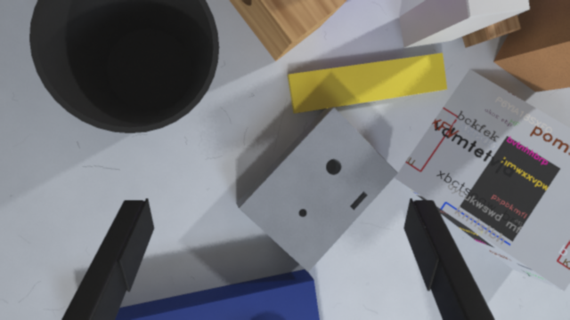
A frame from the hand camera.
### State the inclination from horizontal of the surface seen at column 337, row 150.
approx. 0°

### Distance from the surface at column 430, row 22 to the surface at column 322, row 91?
approx. 8cm

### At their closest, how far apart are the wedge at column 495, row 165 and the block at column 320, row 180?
approx. 1cm

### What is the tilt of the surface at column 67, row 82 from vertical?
approx. 9°

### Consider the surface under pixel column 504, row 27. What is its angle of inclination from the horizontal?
approx. 1°

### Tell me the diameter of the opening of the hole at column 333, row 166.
approx. 1cm

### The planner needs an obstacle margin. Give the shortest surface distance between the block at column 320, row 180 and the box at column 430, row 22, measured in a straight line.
approx. 8cm

